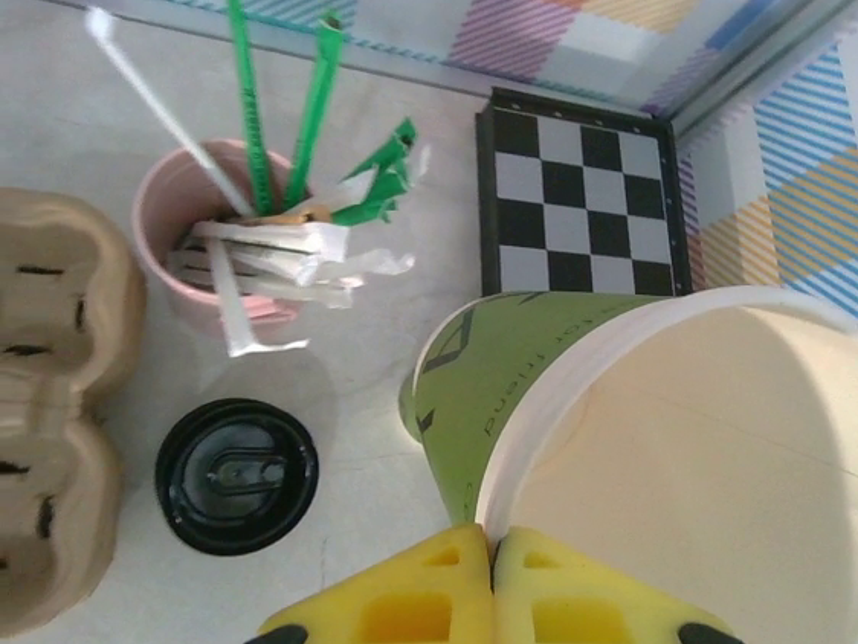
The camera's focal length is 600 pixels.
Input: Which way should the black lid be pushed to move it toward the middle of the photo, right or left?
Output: right
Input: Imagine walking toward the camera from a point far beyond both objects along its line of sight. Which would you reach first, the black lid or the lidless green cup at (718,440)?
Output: the black lid
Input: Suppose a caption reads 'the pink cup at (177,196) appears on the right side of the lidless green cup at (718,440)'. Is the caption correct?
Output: no
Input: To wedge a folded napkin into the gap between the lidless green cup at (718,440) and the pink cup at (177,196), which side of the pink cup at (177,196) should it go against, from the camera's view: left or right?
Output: right
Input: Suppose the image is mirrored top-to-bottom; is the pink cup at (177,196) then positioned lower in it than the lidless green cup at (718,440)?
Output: yes
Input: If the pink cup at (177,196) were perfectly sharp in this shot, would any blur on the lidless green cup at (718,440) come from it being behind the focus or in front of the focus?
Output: in front of the focus
